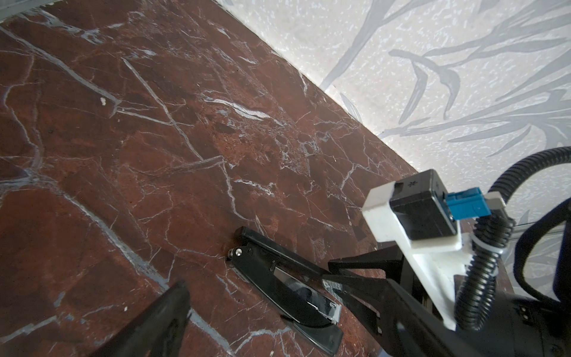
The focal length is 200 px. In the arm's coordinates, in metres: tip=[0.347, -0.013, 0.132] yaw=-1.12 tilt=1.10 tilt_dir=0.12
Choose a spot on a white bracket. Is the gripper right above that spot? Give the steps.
White bracket: pixel (380, 213)
Spot straight below the gripper: (211, 300)
Gap right in the picture: about 0.059 m
Gap up in the picture: about 0.042 m
Picture right, in the arm's axes = (cos(yaw), sin(yaw)) = (cos(-1.12), sin(-1.12)) = (0.436, -0.900)
Picture up, in the arm's axes = (-sin(yaw), cos(yaw)) = (0.900, 0.436)
Move = gap right * picture right + gap up * picture up = 0.059 * (0.436, -0.900) + 0.042 * (0.900, 0.436) = (0.064, -0.035) m
Goal = tip + move = (0.347, -0.013) + (0.064, -0.035) = (0.411, -0.048) m
Distance to move = sqrt(0.064^2 + (-0.035)^2) = 0.073 m
Lined up (within 0.02 m)? 0.073 >= 0.02, so no
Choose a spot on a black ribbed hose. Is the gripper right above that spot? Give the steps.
Black ribbed hose: pixel (476, 294)
Spot straight below the gripper: (211, 300)
Gap right in the picture: about 0.110 m
Gap up in the picture: about 0.000 m
Picture right, in the arm's axes = (cos(yaw), sin(yaw)) = (cos(-1.12), sin(-1.12)) = (0.436, -0.900)
Picture up, in the arm's axes = (-sin(yaw), cos(yaw)) = (0.900, 0.436)
Move = gap right * picture right + gap up * picture up = 0.110 * (0.436, -0.900) + 0.000 * (0.900, 0.436) = (0.048, -0.099) m
Goal = tip + move = (0.347, -0.013) + (0.048, -0.099) = (0.395, -0.112) m
Distance to move = sqrt(0.048^2 + (-0.099)^2) = 0.110 m
Lined up (within 0.02 m)? 0.110 >= 0.02, so no
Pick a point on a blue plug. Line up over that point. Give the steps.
Blue plug: pixel (463, 207)
Spot straight below the gripper: (211, 300)
Gap right in the picture: about 0.085 m
Gap up in the picture: about 0.039 m
Picture right, in the arm's axes = (cos(yaw), sin(yaw)) = (cos(-1.12), sin(-1.12)) = (0.436, -0.900)
Picture up, in the arm's axes = (-sin(yaw), cos(yaw)) = (0.900, 0.436)
Move = gap right * picture right + gap up * picture up = 0.085 * (0.436, -0.900) + 0.039 * (0.900, 0.436) = (0.072, -0.059) m
Goal = tip + move = (0.347, -0.013) + (0.072, -0.059) = (0.419, -0.072) m
Distance to move = sqrt(0.072^2 + (-0.059)^2) = 0.093 m
Lined up to begin with (within 0.02 m)? 0.093 >= 0.02, so no
